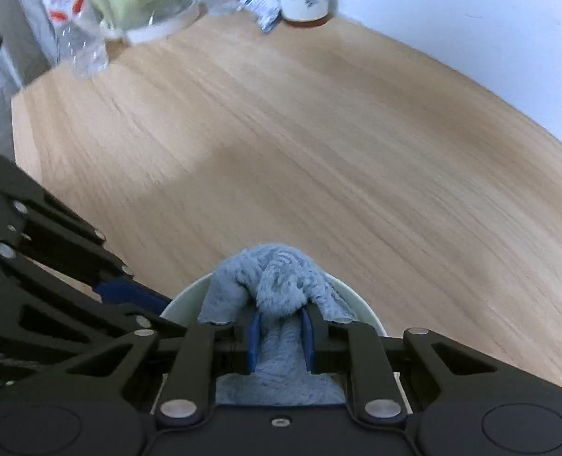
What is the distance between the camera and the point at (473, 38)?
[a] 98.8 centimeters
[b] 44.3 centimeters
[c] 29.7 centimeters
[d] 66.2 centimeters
[c]
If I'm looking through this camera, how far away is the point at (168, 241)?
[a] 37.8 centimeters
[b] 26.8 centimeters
[b]
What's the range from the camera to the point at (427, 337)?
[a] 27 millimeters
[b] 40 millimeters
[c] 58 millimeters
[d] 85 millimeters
[d]
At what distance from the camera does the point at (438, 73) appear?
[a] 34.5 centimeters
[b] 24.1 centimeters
[a]
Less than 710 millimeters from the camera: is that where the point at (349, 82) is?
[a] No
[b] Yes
[b]
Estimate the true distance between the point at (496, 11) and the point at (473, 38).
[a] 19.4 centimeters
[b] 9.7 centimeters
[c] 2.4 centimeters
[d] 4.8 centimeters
[d]
